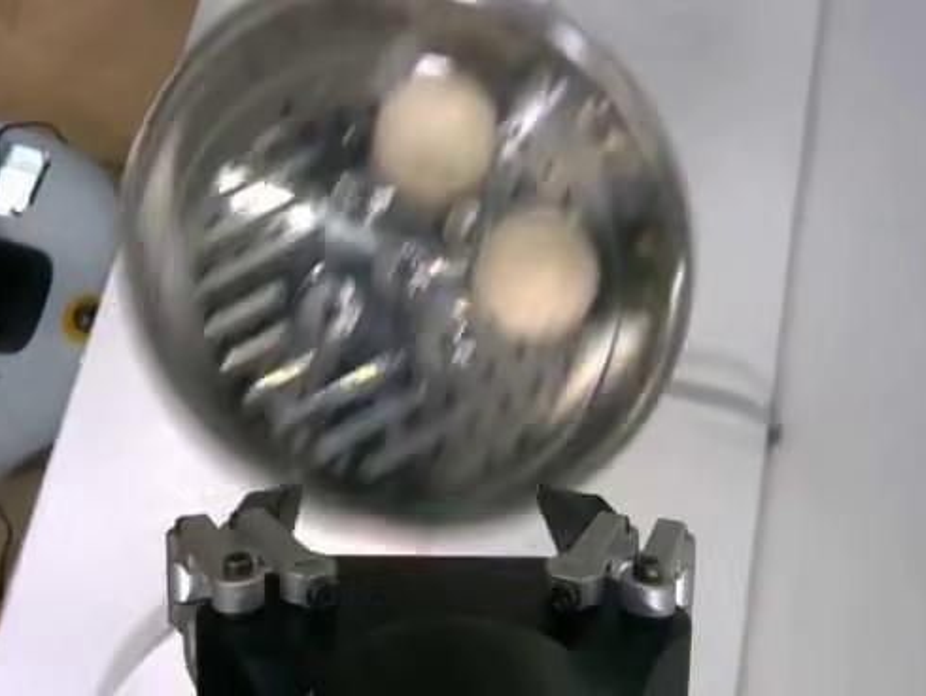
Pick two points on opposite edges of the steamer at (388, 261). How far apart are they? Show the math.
True span ≈ 28.6 cm
Edge pixels: (127, 261), (688, 261)
Span in the image = 688 - 127 = 561 px
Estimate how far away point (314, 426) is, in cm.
35.9
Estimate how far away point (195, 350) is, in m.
0.354
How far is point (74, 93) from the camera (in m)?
1.275
